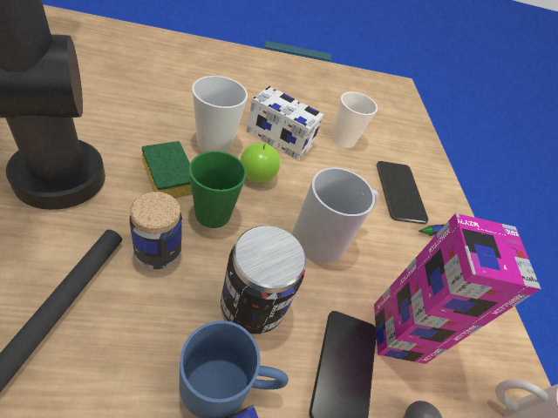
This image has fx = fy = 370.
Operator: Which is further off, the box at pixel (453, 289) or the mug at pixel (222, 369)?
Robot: mug
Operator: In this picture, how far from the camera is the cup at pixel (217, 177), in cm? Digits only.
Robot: 56.2
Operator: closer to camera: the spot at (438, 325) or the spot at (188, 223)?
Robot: spot at (438, 325)
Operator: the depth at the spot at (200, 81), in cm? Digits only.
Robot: 61.1
